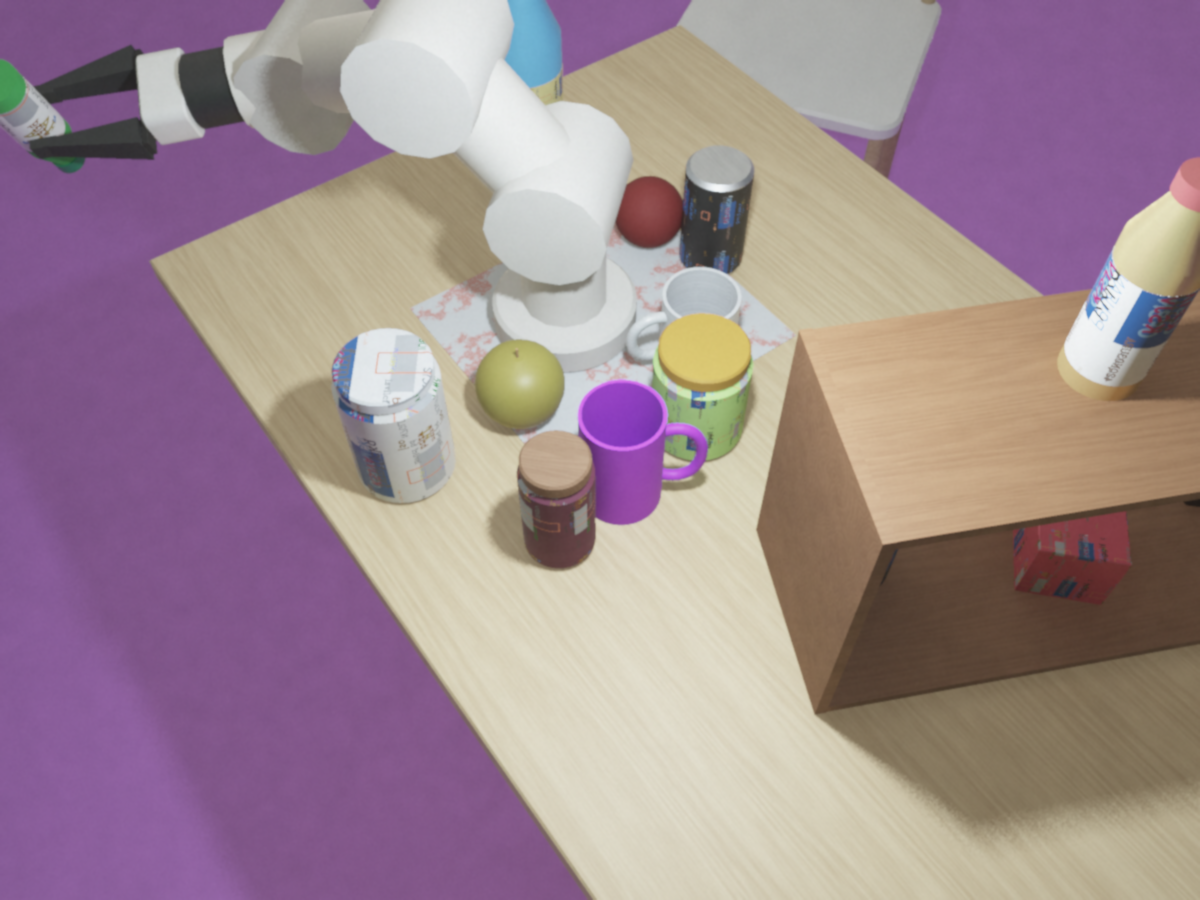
how far away is the point at (1072, 601) from the camera in this shot
Answer in centimetres. A rough figure will do. Spell it out.
Ninety centimetres.
Estimate the distance between the camera and the can at (715, 208). Answer in centimetres. A rough figure will do. Spell it out.
One hundred five centimetres.
Which one is deeper in the image, the ball at (649, 212) or the point at (410, 449)?
The ball at (649, 212).
How far back from the lens is the jar at (704, 381) in centimetres? A rough figure will do. Spell it out.
Ninety centimetres.
